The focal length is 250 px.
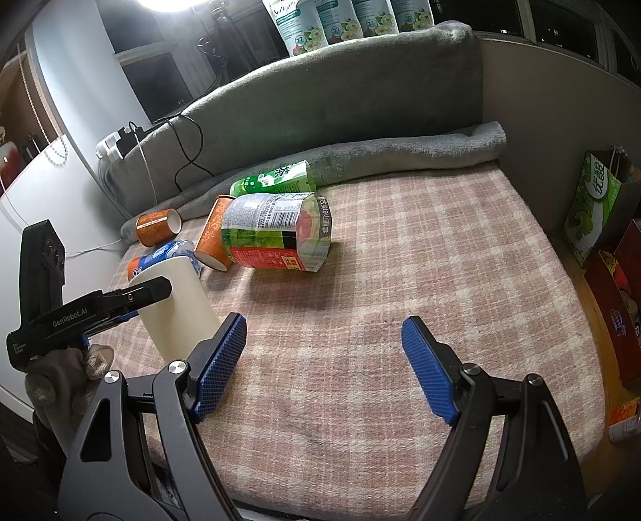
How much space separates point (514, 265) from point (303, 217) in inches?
8.16

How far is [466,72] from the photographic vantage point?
23.4cm

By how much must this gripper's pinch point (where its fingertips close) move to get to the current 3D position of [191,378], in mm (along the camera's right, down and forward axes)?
(-45, 6, -62)

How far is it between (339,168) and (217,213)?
0.178 metres

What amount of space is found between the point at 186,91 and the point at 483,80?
1.176 metres

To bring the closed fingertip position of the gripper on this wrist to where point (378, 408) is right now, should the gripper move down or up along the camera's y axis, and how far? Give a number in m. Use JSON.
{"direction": "down", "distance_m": 0.077}

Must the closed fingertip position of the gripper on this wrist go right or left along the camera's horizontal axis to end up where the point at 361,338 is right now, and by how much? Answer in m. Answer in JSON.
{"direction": "right", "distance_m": 0.032}

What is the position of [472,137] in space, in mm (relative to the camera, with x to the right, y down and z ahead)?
(208, -160, 268)

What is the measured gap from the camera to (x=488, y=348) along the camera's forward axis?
0.148m

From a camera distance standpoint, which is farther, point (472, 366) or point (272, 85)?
point (272, 85)

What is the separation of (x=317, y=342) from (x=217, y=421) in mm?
125

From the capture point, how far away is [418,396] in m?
0.147

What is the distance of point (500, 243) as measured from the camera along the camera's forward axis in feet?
0.668

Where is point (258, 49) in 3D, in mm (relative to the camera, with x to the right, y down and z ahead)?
(-289, -925, 814)

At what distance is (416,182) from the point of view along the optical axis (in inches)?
11.99

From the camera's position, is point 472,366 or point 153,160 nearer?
point 472,366

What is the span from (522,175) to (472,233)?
0.280 meters

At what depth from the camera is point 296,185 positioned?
30.7cm

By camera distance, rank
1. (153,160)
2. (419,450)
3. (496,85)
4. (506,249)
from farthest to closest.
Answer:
(153,160), (496,85), (506,249), (419,450)

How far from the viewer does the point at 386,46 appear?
0.234m

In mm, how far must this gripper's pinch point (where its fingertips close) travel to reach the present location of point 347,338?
80

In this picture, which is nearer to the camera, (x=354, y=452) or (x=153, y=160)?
(x=354, y=452)

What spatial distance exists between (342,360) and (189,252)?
24.4 cm

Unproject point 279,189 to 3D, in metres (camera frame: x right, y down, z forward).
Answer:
(-0.056, -0.083, 0.311)

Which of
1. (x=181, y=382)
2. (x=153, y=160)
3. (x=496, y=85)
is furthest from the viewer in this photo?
(x=153, y=160)

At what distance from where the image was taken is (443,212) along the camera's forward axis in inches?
10.11

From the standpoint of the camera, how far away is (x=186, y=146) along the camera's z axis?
14.72 inches
